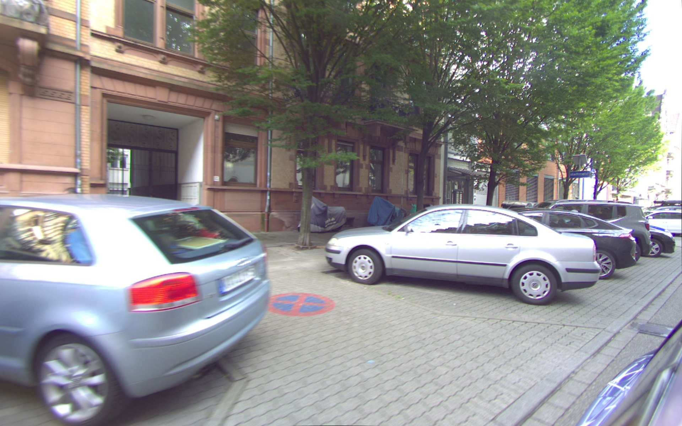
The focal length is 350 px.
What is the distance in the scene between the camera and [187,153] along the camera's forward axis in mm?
12812

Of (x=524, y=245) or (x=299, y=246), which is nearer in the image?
(x=524, y=245)

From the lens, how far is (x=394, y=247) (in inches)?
239

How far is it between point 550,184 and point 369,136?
2273 centimetres

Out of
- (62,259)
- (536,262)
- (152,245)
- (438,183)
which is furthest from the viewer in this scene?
(438,183)

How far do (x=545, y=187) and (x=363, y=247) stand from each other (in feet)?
94.6

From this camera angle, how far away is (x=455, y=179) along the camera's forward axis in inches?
836

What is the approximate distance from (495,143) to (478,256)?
42.3 feet

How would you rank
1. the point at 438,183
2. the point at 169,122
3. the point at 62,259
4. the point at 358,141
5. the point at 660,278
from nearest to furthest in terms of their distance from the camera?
the point at 62,259, the point at 660,278, the point at 169,122, the point at 358,141, the point at 438,183

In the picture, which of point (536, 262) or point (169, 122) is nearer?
point (536, 262)

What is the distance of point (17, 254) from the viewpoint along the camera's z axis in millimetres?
2382

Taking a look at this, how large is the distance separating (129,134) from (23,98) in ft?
23.5

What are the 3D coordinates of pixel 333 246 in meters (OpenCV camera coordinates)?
(-0.06, 0.67, 6.50)

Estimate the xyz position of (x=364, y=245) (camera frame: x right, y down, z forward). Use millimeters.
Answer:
(530, 654, 6647)

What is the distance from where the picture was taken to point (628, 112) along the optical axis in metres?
18.8

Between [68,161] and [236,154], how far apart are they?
29.1 feet

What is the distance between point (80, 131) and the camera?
9137 mm

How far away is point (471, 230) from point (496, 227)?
1.42 metres

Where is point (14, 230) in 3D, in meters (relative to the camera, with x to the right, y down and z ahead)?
(-2.26, 0.15, 2.48)

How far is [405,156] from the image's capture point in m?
17.6

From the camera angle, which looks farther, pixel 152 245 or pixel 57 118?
pixel 57 118

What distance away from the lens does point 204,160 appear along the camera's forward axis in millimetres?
11339

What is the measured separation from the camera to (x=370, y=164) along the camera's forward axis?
1585 centimetres
